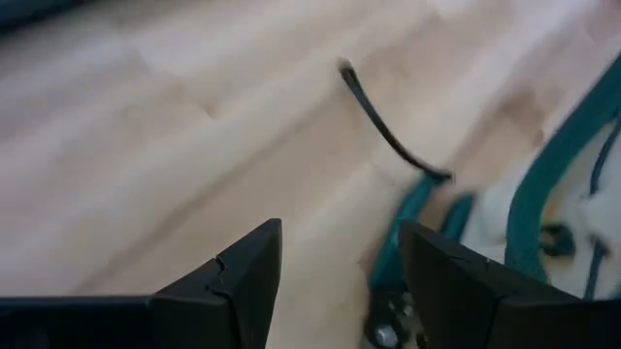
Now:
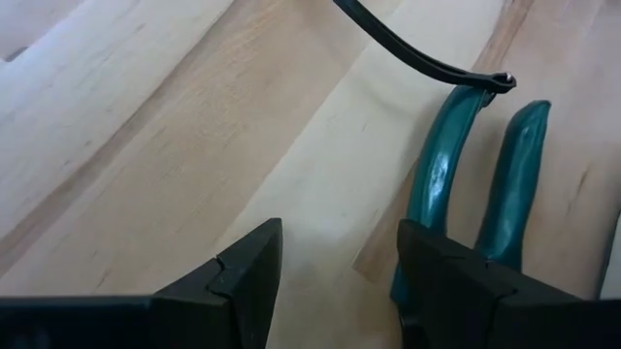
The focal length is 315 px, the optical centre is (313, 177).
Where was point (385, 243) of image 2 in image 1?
[376, 254]
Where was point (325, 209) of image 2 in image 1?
[347, 226]
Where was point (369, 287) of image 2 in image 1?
[362, 275]
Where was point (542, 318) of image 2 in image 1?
on the gripper
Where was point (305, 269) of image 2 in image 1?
[330, 256]
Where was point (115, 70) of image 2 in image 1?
[257, 130]
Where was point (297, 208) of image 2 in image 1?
[332, 222]
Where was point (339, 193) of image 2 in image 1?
[356, 219]
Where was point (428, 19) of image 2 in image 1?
[421, 137]
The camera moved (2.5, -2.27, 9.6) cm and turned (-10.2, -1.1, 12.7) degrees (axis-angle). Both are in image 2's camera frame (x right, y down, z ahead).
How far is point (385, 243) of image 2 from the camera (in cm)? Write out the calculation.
In image 1: (376, 254)
Lens distortion: small
Corrected for the turn = (376, 254) rotated by (10.2, 1.1, -12.7) degrees = (390, 181)
Shift in y = 181 − 243 = -62 px
Pixels from centre = 181 − 177 = 4 px
Depth = (focal length × move down − pixels from centre × move ahead) ÷ shift = (315 × (-2.27) − 4 × 9.6) ÷ (-62) = (-715.05 − 38.4) ÷ (-62) = -753.45 ÷ (-62) = 12.2 cm
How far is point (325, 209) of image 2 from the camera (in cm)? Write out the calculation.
In image 1: (347, 226)
Lens distortion: small
Corrected for the turn = (347, 226) rotated by (10.2, 1.1, -12.7) degrees = (356, 161)
Shift in y = 161 − 209 = -48 px
Pixels from centre = 161 − 177 = -16 px
Depth = (focal length × move down − pixels from centre × move ahead) ÷ shift = (315 × (-2.27) − (-16) × 9.6) ÷ (-48) = (-715.05 − (-153.6)) ÷ (-48) = -561.45 ÷ (-48) = 11.7 cm
